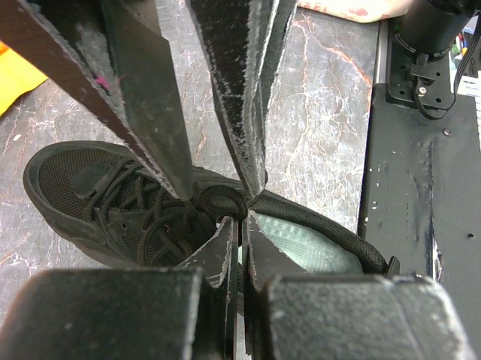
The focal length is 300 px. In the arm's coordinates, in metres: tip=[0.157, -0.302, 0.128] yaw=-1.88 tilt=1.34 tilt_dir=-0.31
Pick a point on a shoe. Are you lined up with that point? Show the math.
Shoe: pixel (101, 200)
Spot straight below the gripper: (241, 217)
Error right in the image ≈ -0.093 m
Error up in the image ≈ 0.024 m
Image right, in the arm's axes = (cos(yaw), sin(yaw)) = (cos(-1.88), sin(-1.88)) = (-0.304, -0.953)
Image up, in the arm's axes = (-sin(yaw), cos(yaw)) = (0.953, -0.304)
Move = error right × image right + error up × image up = -0.093 × (-0.304, -0.953) + 0.024 × (0.953, -0.304) = (0.051, 0.081) m
New position = tip + move = (0.157, -0.302) + (0.051, 0.081) = (0.208, -0.221) m
Length of the move = √(0.051² + 0.081²) = 0.096 m
Lined up (within 0.02 m)? 0.096 ≥ 0.02, so no
